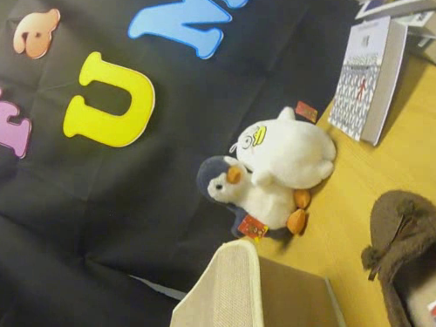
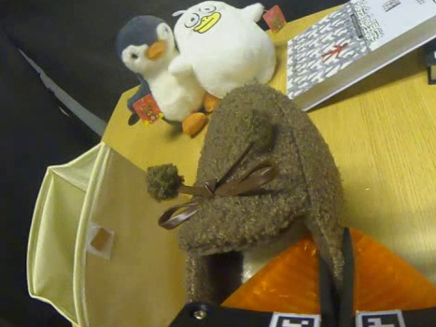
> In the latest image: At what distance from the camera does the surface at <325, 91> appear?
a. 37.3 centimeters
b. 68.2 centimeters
a. 37.3 centimeters
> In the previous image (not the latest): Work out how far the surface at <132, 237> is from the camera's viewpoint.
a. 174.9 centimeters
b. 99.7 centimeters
b. 99.7 centimeters
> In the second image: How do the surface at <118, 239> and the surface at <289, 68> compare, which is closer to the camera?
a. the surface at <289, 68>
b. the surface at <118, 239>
b. the surface at <118, 239>
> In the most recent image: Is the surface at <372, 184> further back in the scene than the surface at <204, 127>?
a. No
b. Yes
a. No
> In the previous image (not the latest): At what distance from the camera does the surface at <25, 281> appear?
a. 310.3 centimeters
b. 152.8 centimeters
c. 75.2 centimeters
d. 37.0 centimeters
c. 75.2 centimeters
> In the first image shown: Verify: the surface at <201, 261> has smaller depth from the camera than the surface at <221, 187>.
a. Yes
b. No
b. No
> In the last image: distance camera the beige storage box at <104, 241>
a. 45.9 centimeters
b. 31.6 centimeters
b. 31.6 centimeters
